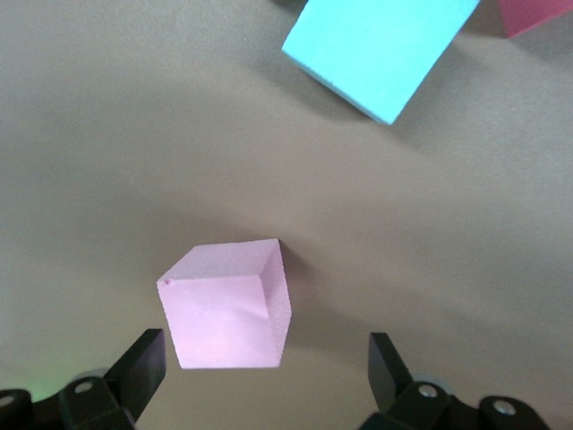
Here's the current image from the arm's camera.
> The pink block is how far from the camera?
About 0.196 m
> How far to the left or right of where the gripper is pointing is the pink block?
Left by 0.023 m
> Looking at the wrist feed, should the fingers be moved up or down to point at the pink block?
Up
